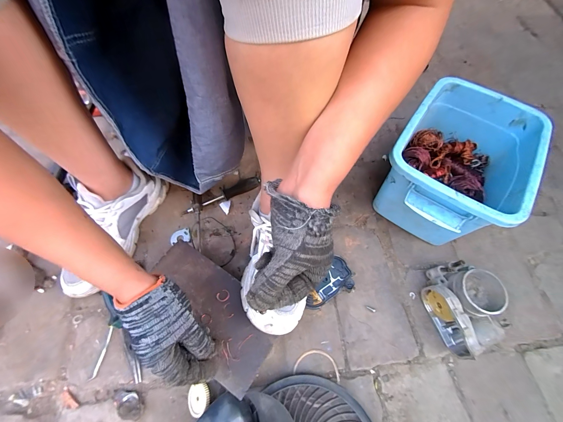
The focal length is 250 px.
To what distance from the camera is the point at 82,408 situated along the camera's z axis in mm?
363

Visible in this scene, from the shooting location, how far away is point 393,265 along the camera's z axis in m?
0.456

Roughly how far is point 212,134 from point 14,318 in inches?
18.56

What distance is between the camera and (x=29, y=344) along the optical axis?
1.315ft

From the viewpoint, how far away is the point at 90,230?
26.8 centimetres

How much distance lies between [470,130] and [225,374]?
24.36 inches

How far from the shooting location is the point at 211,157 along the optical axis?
1.152 ft

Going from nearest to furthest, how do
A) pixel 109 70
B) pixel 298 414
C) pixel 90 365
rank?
1. pixel 109 70
2. pixel 298 414
3. pixel 90 365

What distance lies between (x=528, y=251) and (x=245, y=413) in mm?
565

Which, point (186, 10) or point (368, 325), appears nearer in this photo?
point (186, 10)

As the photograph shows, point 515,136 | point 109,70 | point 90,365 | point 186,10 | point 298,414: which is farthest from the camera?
point 515,136

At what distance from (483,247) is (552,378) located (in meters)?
0.211

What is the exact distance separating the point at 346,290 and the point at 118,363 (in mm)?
385

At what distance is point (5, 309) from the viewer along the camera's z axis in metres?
0.422

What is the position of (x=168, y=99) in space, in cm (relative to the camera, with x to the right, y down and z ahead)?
(-16.9, -16.7, 37.2)

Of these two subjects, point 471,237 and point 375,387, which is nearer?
point 375,387

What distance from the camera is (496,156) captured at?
0.475 metres

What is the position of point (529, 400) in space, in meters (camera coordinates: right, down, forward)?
(0.369, 0.283, 0.369)

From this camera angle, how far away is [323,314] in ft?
1.384

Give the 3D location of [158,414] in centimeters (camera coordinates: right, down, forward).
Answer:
(-18.1, 30.1, 36.5)

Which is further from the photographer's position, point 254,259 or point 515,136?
point 515,136

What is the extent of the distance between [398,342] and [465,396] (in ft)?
0.375

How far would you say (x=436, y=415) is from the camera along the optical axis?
1.181 ft
